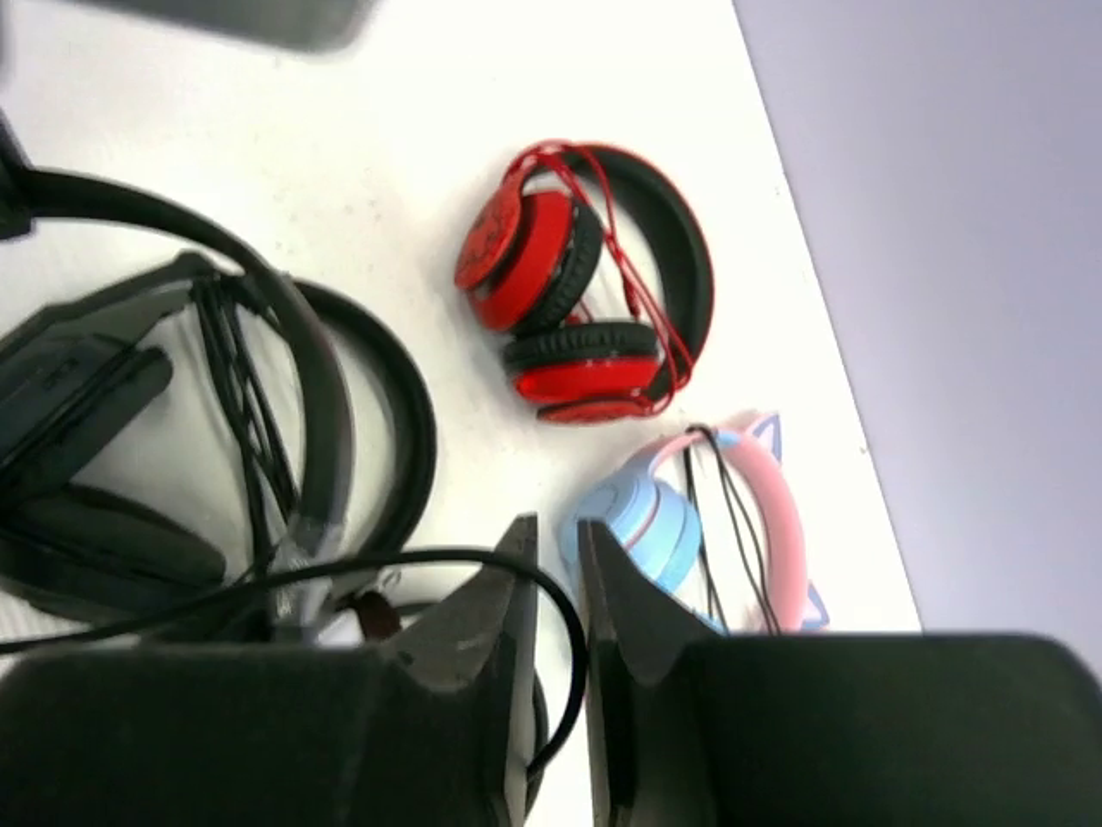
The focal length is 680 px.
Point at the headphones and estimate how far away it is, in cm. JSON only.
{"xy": [529, 254], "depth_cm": 34.4}
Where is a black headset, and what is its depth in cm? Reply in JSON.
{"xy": [86, 552], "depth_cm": 24.8}
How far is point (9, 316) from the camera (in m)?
0.299
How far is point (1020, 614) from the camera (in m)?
0.531
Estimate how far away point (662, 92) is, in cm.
49.9
